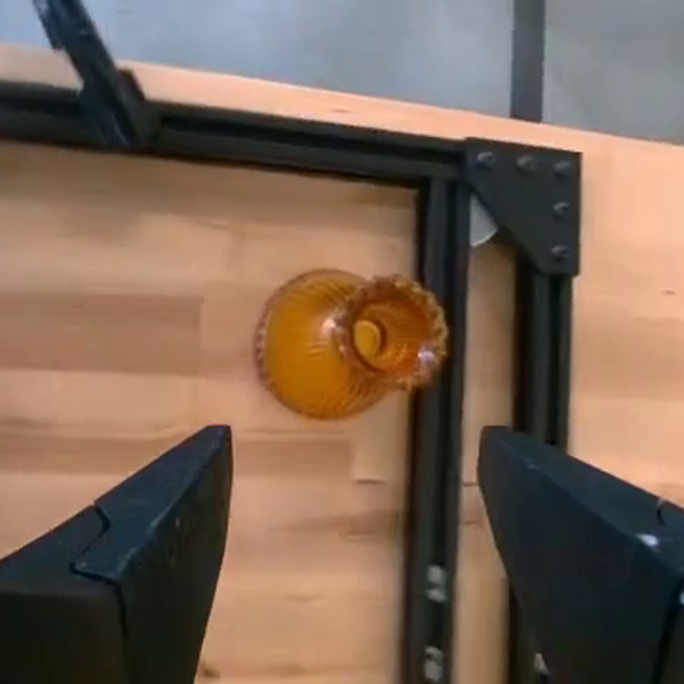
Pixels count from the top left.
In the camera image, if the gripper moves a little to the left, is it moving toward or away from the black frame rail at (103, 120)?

Toward

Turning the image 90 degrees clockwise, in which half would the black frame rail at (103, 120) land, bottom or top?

Top

